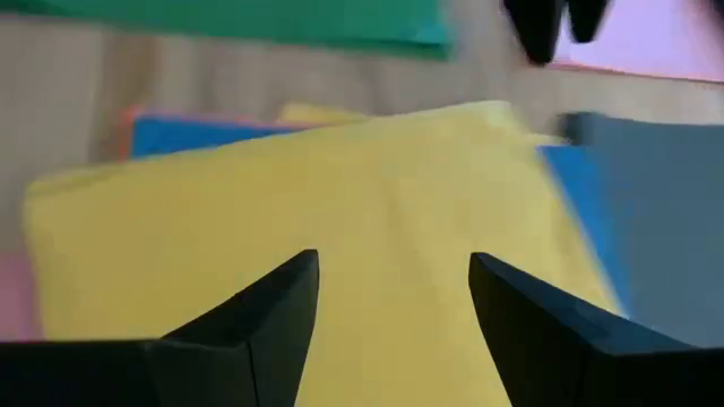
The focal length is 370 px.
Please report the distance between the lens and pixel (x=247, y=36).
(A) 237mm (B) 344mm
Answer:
(A) 237mm
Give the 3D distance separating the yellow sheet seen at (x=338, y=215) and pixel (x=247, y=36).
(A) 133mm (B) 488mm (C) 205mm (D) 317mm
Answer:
(A) 133mm
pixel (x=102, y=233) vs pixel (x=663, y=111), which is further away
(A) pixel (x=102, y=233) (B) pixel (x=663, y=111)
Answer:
(B) pixel (x=663, y=111)
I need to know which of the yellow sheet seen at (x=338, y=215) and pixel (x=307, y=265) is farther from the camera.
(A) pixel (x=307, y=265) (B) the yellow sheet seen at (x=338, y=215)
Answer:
(B) the yellow sheet seen at (x=338, y=215)
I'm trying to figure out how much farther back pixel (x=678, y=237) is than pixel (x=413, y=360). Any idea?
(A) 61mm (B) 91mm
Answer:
(B) 91mm
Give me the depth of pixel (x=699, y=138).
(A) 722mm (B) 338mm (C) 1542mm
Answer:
(B) 338mm
